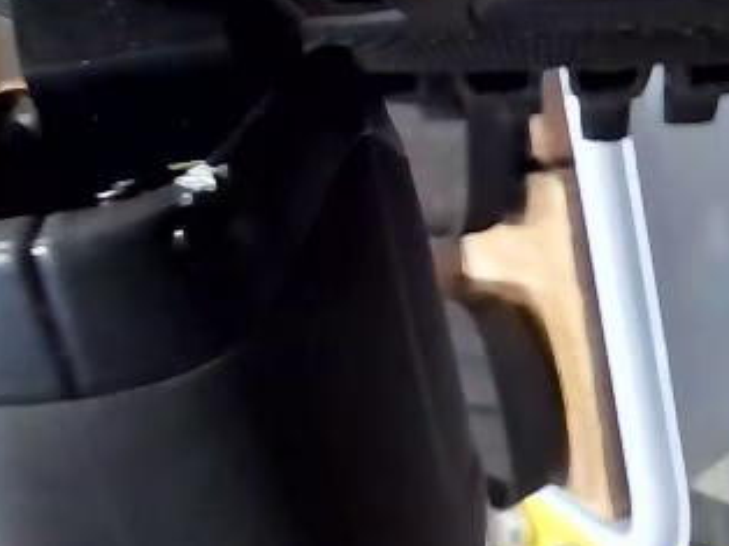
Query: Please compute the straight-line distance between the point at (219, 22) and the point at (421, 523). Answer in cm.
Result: 5.2 cm
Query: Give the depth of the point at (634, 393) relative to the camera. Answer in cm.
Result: 43.8 cm
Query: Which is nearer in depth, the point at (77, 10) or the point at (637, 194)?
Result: the point at (77, 10)
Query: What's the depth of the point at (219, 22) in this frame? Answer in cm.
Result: 6.1 cm
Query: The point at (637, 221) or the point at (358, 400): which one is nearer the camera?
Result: the point at (358, 400)
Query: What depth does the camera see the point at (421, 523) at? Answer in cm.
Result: 7.5 cm
